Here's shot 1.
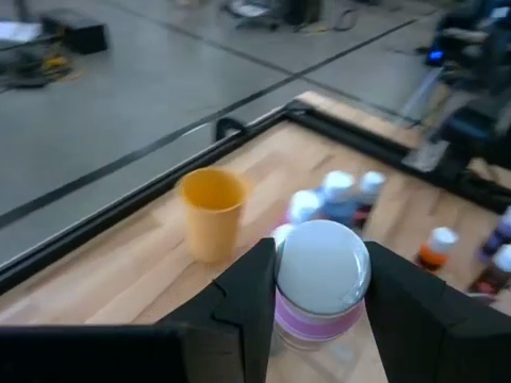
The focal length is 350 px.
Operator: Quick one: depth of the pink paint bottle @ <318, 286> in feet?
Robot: 0.3 feet
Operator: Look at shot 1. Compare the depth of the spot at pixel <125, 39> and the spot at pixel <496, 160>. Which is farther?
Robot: The spot at pixel <125, 39>
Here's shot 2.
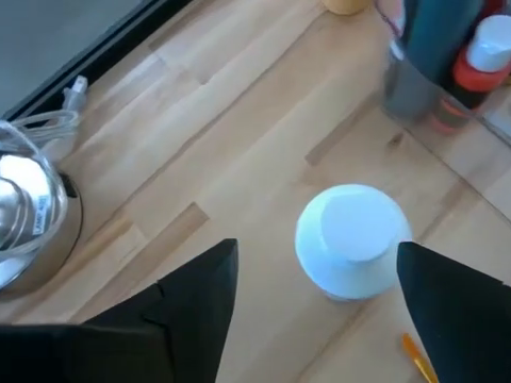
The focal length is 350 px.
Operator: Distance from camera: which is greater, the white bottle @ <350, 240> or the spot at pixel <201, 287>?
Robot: The white bottle @ <350, 240>
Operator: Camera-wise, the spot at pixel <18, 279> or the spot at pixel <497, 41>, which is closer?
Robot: The spot at pixel <497, 41>
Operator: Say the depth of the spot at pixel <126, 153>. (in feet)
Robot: 1.1 feet
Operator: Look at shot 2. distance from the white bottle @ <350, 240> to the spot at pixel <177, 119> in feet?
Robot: 0.9 feet
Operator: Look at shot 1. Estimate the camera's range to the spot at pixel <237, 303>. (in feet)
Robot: 0.2 feet
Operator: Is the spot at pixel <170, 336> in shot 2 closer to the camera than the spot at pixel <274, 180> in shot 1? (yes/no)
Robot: Yes
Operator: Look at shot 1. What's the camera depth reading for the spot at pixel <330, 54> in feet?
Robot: 12.1 feet
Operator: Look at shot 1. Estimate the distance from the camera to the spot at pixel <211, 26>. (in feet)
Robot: 13.2 feet
